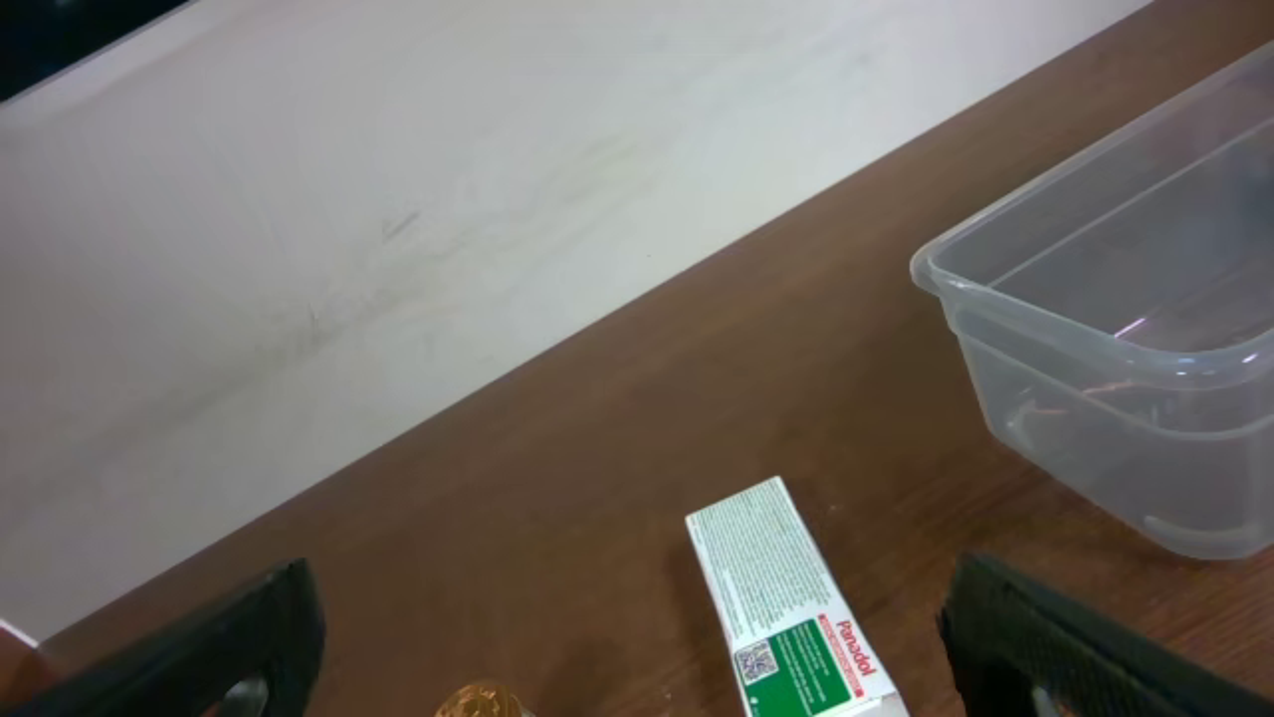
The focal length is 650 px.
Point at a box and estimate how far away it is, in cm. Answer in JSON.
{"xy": [811, 674], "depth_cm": 22.6}
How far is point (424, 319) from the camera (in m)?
0.60
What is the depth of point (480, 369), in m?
0.63
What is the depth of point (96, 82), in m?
0.47
